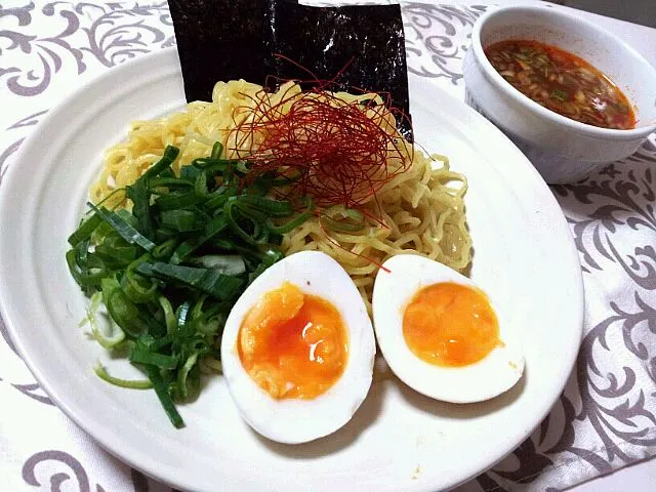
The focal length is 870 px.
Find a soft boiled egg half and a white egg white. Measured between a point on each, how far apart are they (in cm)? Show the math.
Soft boiled egg half: pixel (299, 350), depth ≈ 25.7 cm
White egg white: pixel (340, 393), depth ≈ 25.0 cm
Offset across the image ≈ 1.7 cm
Depth offset = 25.7 − 25.0 = 0.7 cm
Total distance = √(offset across the image² + depth offset²) = √(1.7² + 0.7²) = 1.8 cm
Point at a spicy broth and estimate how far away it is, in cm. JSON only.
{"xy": [562, 83], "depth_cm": 35.1}
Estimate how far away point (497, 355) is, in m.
0.263
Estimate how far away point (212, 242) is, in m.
0.275
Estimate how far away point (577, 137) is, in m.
0.317
